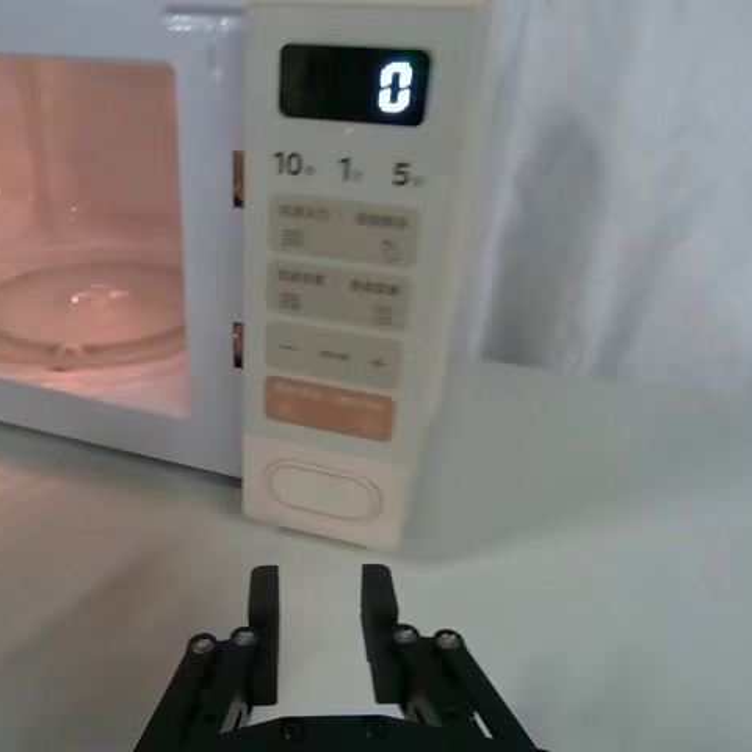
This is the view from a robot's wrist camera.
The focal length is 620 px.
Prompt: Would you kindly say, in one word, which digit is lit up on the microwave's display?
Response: 0

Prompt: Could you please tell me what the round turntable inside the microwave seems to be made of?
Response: The turntable seems to be made of clear glass.

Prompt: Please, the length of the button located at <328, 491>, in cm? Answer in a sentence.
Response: The object referred to as the button located at <328, 491> is roughly 5.6 cm long.

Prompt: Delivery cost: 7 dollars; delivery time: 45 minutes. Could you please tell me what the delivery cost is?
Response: The delivery cost is 7 dollars.

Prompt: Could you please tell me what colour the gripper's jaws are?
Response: The gripper's jaws are black.

